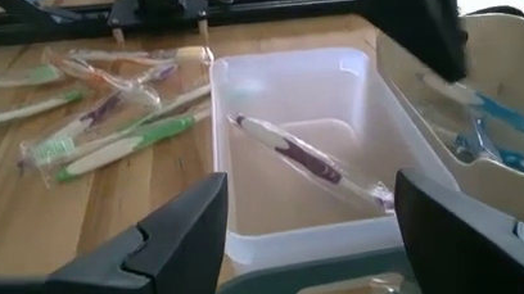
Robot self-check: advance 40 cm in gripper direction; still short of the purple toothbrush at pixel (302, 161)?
no
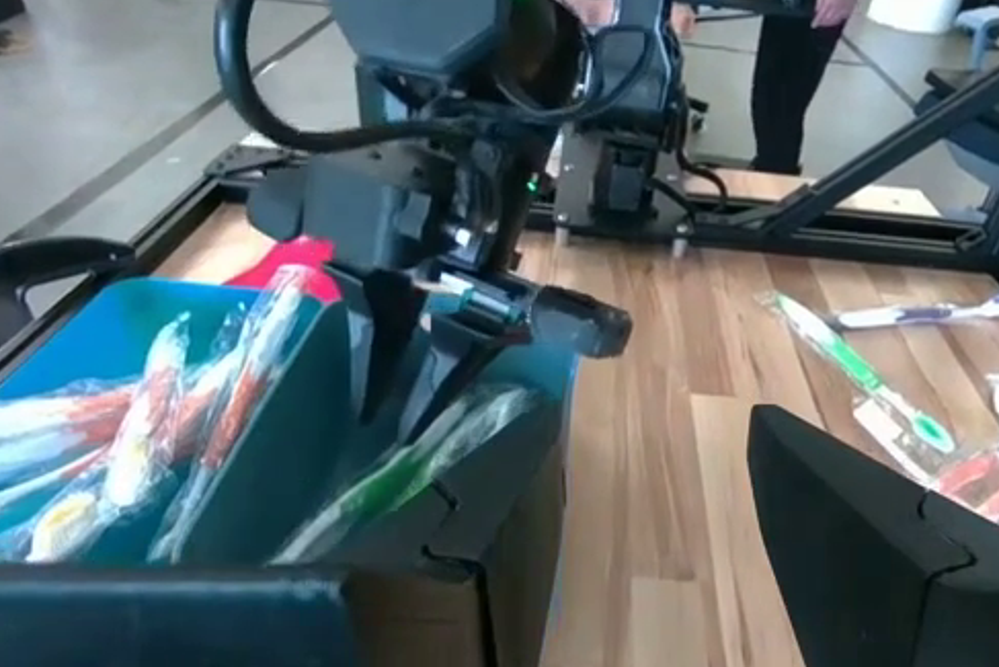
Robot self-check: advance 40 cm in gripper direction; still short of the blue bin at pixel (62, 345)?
no
